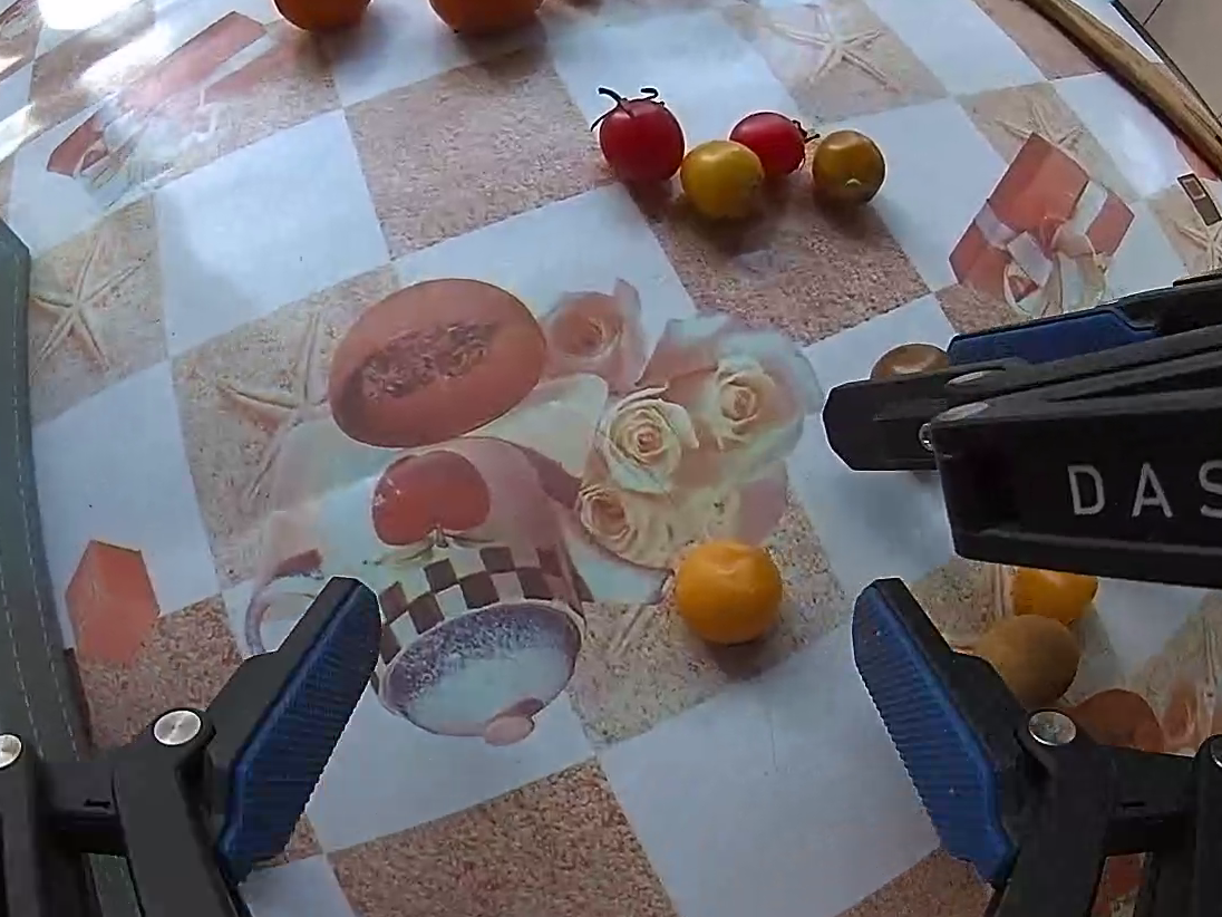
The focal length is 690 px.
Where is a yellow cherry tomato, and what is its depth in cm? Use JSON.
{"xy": [724, 177], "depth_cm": 16.5}
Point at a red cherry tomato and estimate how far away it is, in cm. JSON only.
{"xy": [638, 132], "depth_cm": 16.8}
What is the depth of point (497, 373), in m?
0.160
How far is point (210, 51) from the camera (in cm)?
19.6
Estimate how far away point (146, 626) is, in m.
0.129
